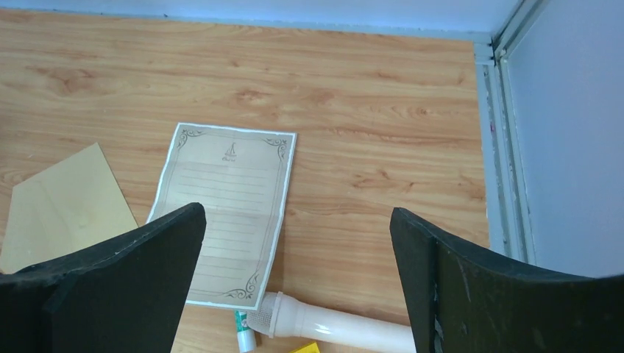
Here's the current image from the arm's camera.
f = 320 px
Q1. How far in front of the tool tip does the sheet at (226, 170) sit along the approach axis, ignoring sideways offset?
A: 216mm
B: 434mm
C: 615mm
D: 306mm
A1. A: 216mm

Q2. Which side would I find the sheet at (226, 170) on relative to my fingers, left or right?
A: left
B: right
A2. A: left

